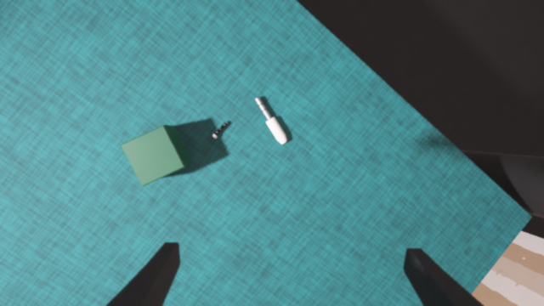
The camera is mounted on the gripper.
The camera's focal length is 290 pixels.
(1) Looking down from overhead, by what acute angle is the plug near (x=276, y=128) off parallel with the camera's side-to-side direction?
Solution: 58 degrees
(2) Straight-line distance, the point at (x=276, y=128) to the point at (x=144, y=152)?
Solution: 14.6 cm
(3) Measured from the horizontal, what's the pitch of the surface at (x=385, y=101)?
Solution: 0 degrees
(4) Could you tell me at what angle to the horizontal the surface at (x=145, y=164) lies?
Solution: 0 degrees
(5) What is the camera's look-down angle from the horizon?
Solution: 82 degrees
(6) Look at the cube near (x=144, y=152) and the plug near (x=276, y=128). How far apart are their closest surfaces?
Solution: 9.9 cm
